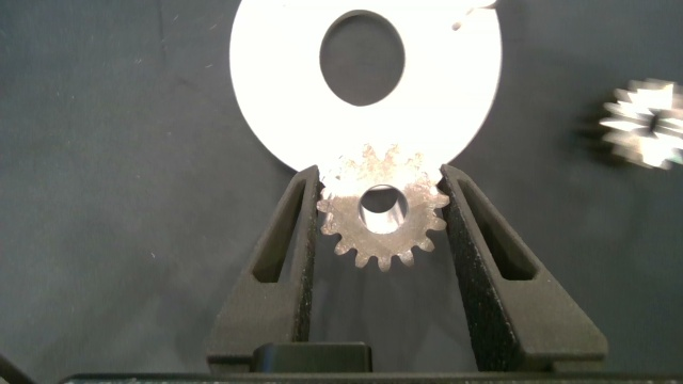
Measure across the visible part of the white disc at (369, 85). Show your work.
Physical size ≈ 13.9 cm
Edge pixels: (234, 85), (496, 85)
Apparent size = 496 − 234 = 262 px
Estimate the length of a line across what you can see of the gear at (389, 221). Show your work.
Physical size ≈ 3.8 cm
Edge pixels: (349, 158), (412, 258)
Apparent size = √((412 − 349)² + (258 − 158)²) = 118 px
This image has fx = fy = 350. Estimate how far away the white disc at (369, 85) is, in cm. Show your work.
Distance = focal length × physical size ÷ apparent size = 350 × 13.9 ÷ 262 = 18.6 cm
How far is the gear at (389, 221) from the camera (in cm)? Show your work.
Distance = focal length × physical size ÷ apparent size = 350 × 3.8 ÷ 118 = 11.3 cm
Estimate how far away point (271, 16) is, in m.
0.178
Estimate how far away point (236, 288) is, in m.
0.074
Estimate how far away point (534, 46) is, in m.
0.187
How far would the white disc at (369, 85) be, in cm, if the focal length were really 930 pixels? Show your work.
Distance = focal length × physical size ÷ apparent size = 930 × 13.9 ÷ 262 = 49.3 cm
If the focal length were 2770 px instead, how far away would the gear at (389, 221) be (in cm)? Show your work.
Distance = focal length × physical size ÷ apparent size = 2770 × 3.8 ÷ 118 = 89.2 cm
